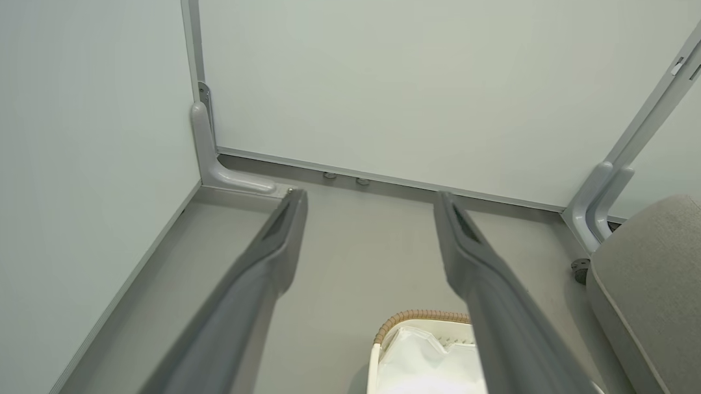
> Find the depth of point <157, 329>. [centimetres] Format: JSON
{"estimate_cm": 52.5}
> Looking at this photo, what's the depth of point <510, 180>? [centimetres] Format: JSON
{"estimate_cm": 80.7}
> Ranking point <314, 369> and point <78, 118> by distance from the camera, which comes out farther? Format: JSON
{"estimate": "point <314, 369>"}
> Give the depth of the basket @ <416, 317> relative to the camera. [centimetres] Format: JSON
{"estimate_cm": 45.3}
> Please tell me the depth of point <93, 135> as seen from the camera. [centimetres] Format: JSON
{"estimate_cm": 37.5}
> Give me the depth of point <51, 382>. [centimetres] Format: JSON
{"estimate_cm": 35.2}
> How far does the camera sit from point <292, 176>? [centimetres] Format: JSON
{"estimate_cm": 90.9}
